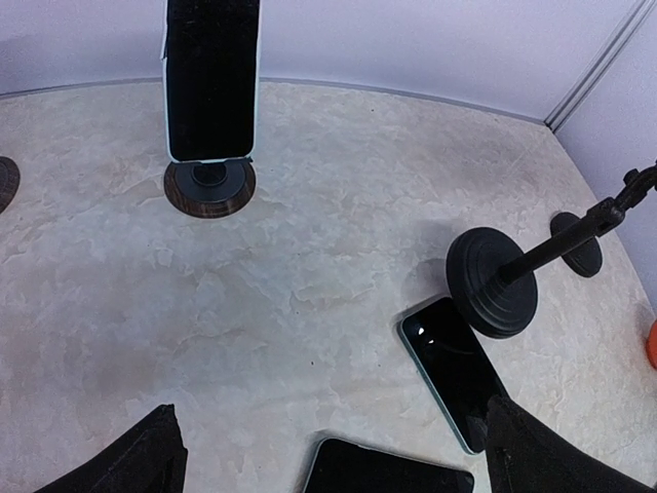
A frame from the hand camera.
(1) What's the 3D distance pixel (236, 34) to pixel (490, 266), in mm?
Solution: About 293 mm apart.
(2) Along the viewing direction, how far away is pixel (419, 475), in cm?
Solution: It's roughly 24.5 cm from the lens.
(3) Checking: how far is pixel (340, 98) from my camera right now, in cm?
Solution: Close to 48.8 cm.
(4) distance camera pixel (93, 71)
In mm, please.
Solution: Approximately 392 mm.
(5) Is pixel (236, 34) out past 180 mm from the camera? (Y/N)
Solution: Y
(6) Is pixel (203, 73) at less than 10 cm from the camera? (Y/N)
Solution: N
